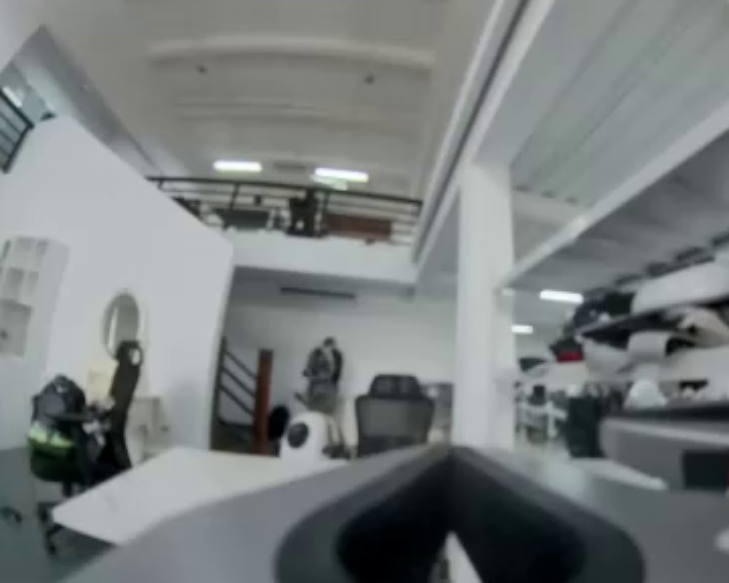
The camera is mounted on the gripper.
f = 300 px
As far as I can tell, pixel 272,322 is 4.93 m from the camera.
The distance from the camera to pixel 393,335 is 4.88 m.
In this photo, of pixel 181,217 and pixel 361,29, the one closer to the camera is pixel 181,217.
The camera is separated from pixel 205,446 by 2.21 m.
The distance from the camera to pixel 505,116 comes out to 1.26 m.
